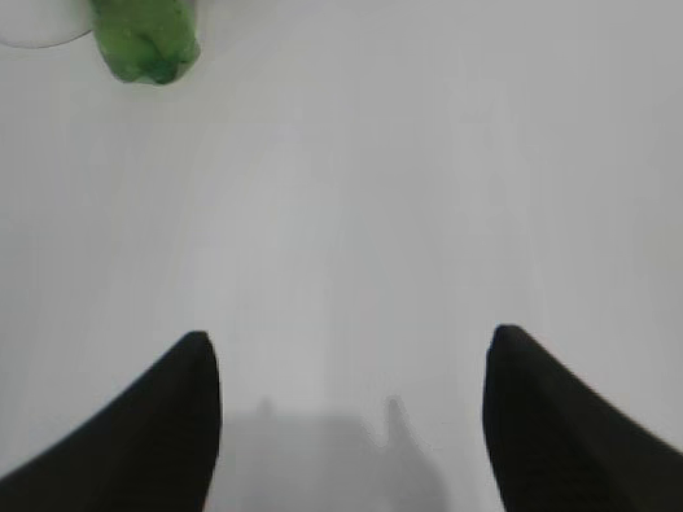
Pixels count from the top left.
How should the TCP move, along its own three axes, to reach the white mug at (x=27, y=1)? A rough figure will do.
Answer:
20 centimeters to the left, 5 centimeters up and 34 centimeters forward
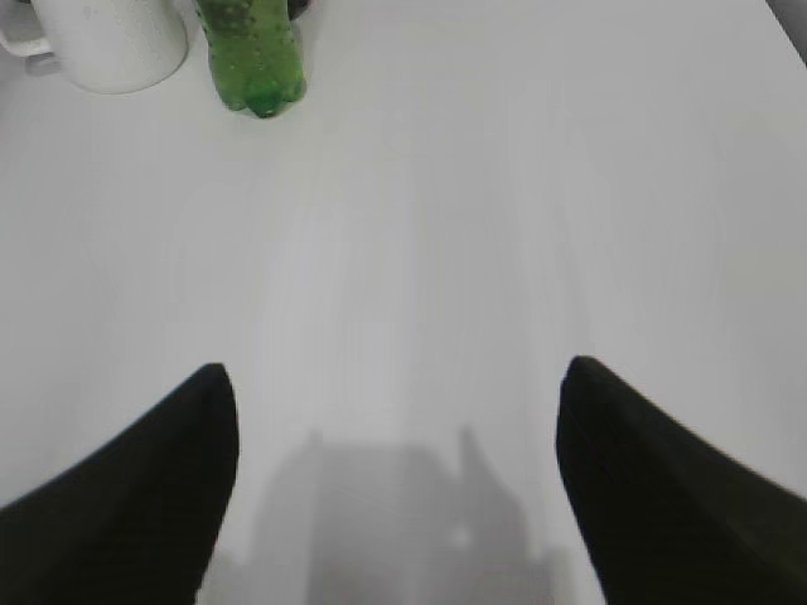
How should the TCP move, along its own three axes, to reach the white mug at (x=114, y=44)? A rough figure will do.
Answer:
18 centimeters to the left, 4 centimeters up and 34 centimeters forward
